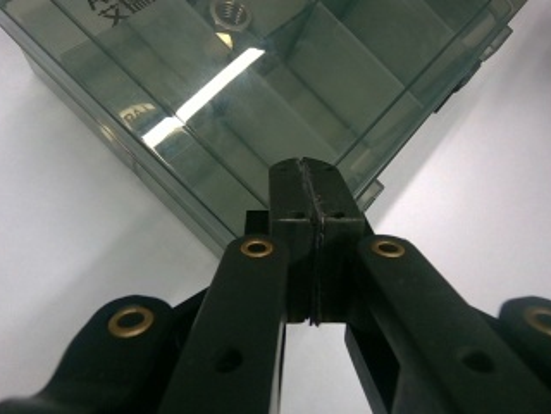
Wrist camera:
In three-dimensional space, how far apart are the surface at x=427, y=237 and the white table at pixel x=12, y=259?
approx. 7.2 inches
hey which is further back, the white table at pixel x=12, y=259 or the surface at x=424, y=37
the surface at x=424, y=37
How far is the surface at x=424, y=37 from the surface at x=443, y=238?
approx. 4.0 inches
